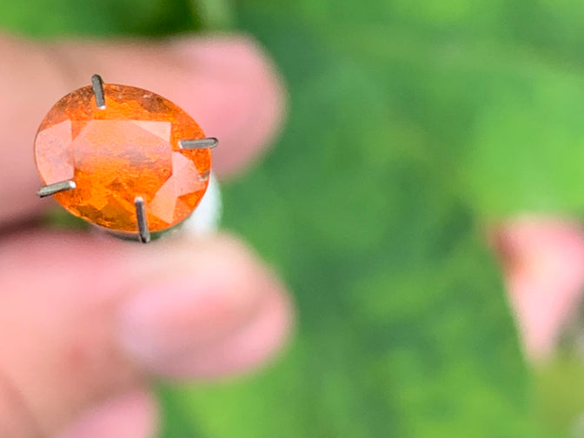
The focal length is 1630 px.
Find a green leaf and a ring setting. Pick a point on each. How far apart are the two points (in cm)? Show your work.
Green leaf: at (408, 249), depth ~ 16.0 cm
Ring setting: at (123, 159), depth ~ 10.7 cm
Offset in the image plane ~ 2.9 cm
Depth offset = 16.0 - 10.7 = 5.3 cm
Total distance = sqrt(offset in the image plane**2 + depth offset**2) = sqrt(2.9**2 + 5.3**2) = 6.0 cm
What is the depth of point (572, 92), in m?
0.159
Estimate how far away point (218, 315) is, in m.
0.151
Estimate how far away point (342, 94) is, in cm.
16.7
